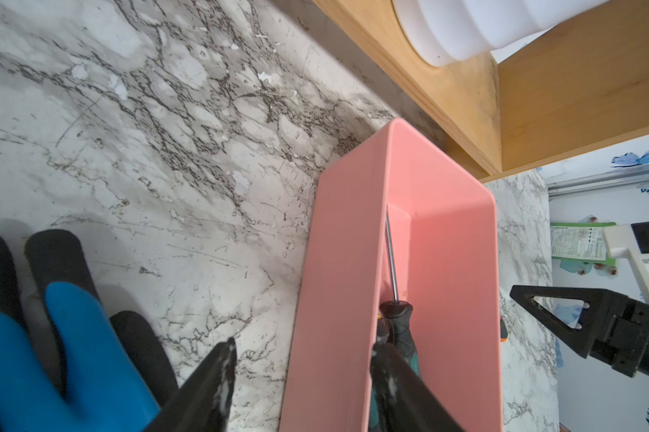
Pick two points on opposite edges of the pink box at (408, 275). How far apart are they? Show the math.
Actual span ≈ 16.7 cm
Edges: (303, 275), (497, 275)
Apparent span = 497 − 303 = 194 px
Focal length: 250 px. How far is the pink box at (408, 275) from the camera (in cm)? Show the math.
Depth = focal length × actual span / apparent span = 250 × 16.7 / 194 = 21.5 cm
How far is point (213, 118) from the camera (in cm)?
18.3
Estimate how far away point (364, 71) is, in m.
0.286
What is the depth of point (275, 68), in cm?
21.9
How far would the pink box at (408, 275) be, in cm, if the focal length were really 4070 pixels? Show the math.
Depth = focal length × actual span / apparent span = 4070 × 16.7 / 194 = 350.4 cm
